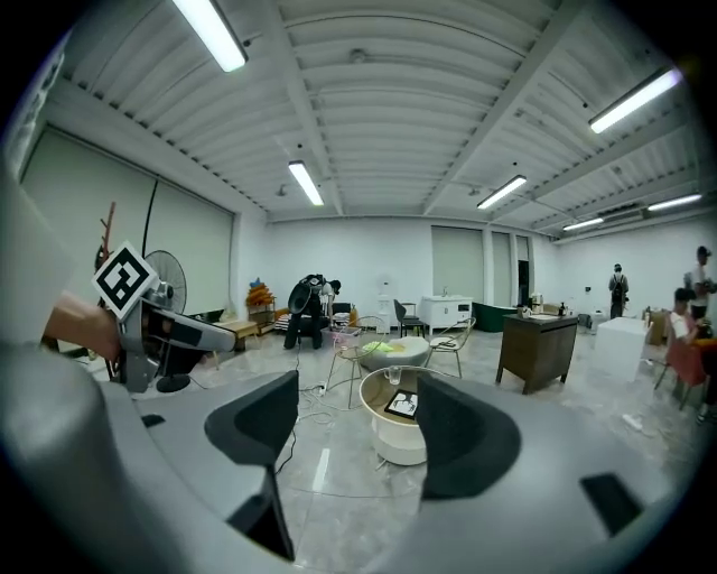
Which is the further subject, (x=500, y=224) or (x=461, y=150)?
(x=500, y=224)

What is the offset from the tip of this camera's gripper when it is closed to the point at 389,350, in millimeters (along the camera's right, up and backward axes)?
(426, -698, -1994)

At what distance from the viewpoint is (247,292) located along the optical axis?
10.431 feet

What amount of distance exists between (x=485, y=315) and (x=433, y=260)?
5.715 feet

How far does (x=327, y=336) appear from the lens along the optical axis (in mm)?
2763

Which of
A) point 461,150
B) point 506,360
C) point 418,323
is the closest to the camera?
point 506,360

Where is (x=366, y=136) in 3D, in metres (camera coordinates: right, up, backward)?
(0.120, 1.878, -1.606)

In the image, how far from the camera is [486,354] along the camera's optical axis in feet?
6.968

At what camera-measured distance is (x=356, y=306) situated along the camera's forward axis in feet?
12.495

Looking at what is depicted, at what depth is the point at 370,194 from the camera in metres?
3.061

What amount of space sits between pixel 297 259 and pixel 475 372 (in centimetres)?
397.1

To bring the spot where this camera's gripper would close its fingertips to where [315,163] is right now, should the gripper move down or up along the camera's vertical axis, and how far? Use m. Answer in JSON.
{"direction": "up", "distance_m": 1.948}

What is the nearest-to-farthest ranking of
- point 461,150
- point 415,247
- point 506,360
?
point 506,360, point 461,150, point 415,247

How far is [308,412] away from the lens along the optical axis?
1.192 m

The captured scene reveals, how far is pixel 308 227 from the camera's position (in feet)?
12.511

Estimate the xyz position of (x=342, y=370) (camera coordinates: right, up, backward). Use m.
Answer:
(-0.179, -0.956, -1.954)

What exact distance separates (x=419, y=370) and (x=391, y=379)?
296mm

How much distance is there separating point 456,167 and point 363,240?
7.712 feet

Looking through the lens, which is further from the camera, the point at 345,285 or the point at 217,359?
the point at 345,285

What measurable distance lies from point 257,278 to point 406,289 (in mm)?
3376

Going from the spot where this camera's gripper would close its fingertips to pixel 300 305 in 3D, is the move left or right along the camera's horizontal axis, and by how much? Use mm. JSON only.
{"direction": "left", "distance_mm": 824}

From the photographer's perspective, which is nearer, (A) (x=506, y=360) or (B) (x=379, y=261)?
(A) (x=506, y=360)

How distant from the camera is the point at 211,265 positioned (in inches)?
96.11

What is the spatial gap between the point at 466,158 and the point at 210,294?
4.430 m

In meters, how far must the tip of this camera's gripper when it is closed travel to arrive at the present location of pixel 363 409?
1.465

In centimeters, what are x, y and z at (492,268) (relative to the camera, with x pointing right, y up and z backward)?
(349.8, 61.5, -366.4)

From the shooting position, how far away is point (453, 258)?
3.824m
